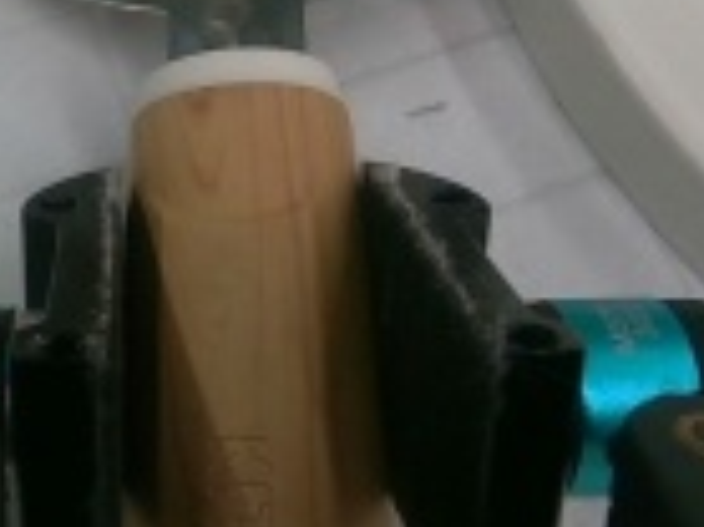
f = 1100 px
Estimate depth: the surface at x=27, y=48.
0.123 meters

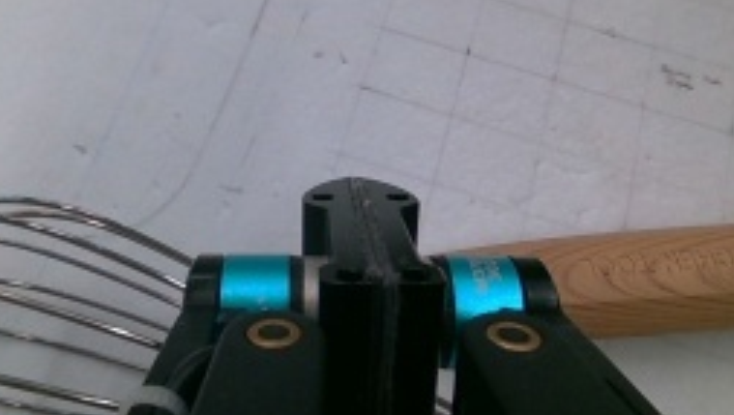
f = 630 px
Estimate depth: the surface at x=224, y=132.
0.155 meters

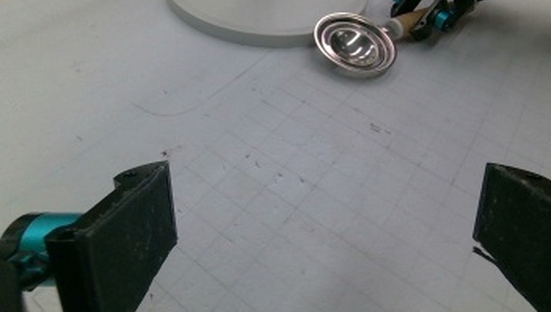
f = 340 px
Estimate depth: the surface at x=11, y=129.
0.226 meters

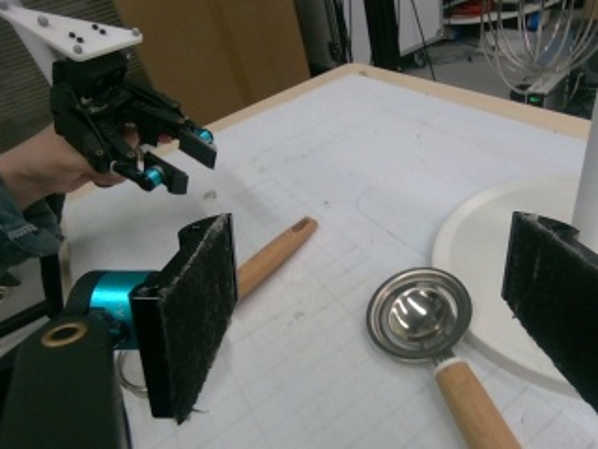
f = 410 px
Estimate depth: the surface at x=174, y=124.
0.372 meters

